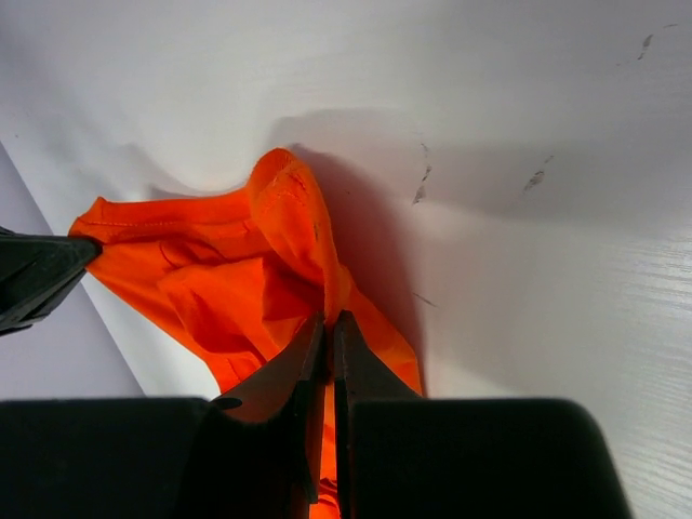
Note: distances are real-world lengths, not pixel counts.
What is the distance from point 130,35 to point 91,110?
118mm

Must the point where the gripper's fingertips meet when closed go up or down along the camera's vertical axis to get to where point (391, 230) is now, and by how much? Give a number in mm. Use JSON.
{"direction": "up", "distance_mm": 33}

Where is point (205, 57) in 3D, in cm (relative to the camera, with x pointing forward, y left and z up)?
(21.7, 7.3, 10.5)

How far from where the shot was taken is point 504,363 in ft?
0.602

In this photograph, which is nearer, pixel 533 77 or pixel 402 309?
pixel 533 77

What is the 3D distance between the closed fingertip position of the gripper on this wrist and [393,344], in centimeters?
6.5

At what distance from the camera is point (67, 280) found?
0.986 feet

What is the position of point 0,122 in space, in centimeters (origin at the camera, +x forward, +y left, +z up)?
(52.7, 43.3, 17.4)

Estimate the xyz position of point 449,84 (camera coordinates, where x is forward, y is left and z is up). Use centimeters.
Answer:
(14.2, -3.4, 5.9)

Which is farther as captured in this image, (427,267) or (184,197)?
(184,197)

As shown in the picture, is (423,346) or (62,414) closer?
(62,414)

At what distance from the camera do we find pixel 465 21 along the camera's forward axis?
0.129 metres

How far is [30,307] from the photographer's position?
11.70 inches

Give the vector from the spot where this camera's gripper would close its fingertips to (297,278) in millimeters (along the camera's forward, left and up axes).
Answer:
(60, 19, 12)

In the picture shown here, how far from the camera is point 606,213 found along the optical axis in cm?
12.9

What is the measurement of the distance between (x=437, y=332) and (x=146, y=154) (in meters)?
0.248

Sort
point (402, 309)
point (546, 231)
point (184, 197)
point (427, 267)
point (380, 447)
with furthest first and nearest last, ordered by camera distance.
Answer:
point (184, 197)
point (402, 309)
point (427, 267)
point (546, 231)
point (380, 447)

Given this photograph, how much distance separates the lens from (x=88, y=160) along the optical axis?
15.68 inches

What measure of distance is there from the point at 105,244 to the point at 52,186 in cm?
30.3

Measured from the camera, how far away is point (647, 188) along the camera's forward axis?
0.119 m

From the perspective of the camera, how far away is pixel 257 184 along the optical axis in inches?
8.26

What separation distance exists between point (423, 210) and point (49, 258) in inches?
10.53

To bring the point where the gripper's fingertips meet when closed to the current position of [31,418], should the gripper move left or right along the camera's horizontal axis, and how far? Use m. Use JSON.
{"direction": "left", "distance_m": 0.019}

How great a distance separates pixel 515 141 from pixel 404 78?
0.148 feet

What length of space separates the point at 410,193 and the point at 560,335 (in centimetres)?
7.9

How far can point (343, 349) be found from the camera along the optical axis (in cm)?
10.4

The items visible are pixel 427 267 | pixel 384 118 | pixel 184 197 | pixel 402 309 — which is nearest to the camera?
pixel 384 118
